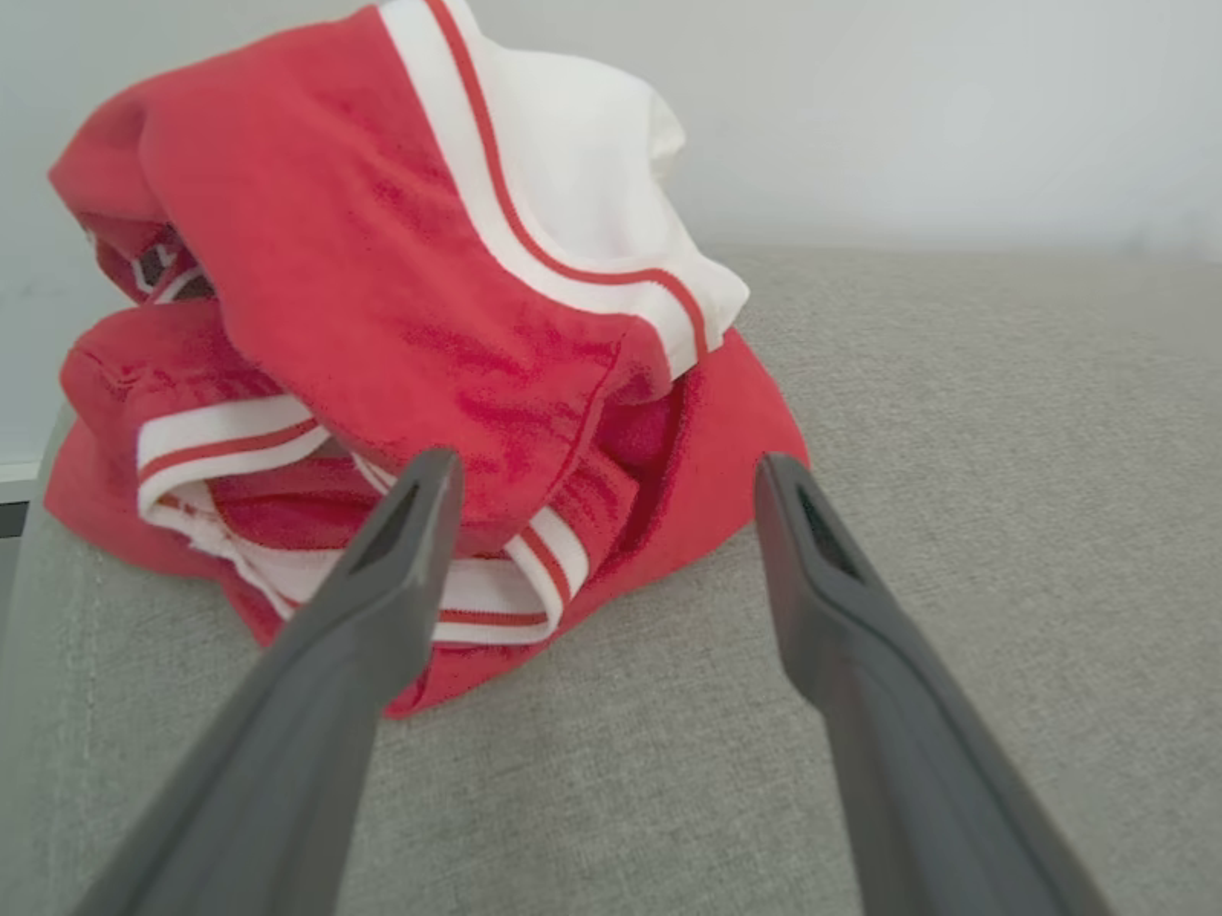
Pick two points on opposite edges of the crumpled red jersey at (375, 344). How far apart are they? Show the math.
Physical span ≈ 13.8 cm
Edges: (257, 41), (504, 672)
Apparent span = sqrt((504 - 257)^2 + (672 - 41)^2) = 678 px
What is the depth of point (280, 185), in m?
0.122
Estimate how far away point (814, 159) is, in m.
0.498
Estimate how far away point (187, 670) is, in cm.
17.3
